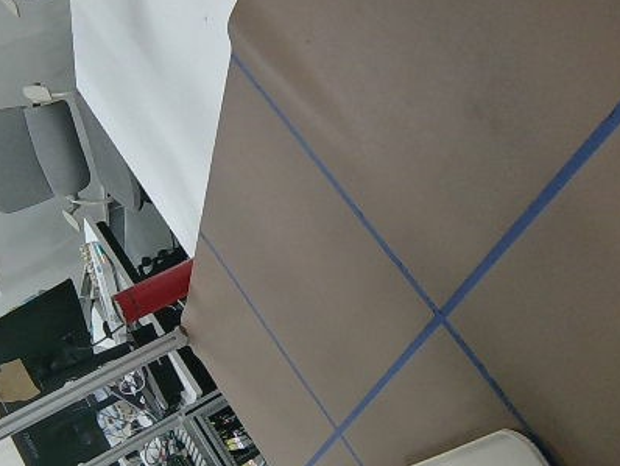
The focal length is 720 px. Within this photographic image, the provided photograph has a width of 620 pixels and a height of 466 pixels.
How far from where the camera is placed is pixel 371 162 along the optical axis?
0.730 metres

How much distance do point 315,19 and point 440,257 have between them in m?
0.261

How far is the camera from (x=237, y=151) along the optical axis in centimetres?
96.9

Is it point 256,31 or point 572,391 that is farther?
point 256,31

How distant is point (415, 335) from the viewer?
79.4cm

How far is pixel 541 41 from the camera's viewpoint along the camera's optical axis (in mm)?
510

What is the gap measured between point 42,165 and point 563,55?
2.860 meters

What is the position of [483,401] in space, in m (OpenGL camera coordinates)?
(0.177, -0.172, -0.734)

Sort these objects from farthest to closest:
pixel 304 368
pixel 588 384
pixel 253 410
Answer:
pixel 253 410, pixel 304 368, pixel 588 384

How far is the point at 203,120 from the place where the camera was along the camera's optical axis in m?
1.267

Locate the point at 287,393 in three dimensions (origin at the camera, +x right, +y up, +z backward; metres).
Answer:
(-0.037, -0.265, -1.178)

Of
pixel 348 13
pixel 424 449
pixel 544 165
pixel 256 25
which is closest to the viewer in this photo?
pixel 544 165

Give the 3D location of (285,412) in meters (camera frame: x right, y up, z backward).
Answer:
(-0.041, -0.307, -1.219)

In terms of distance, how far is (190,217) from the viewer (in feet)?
4.932

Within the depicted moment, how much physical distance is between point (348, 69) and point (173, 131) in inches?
29.84

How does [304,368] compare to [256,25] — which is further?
[304,368]

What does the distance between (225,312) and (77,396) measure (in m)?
0.378

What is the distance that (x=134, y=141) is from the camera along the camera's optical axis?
160.0 centimetres

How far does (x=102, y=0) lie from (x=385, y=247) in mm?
940

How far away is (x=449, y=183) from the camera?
0.645 meters

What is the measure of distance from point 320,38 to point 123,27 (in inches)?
31.15

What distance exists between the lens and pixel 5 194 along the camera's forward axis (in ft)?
9.837

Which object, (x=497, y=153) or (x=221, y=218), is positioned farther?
(x=221, y=218)
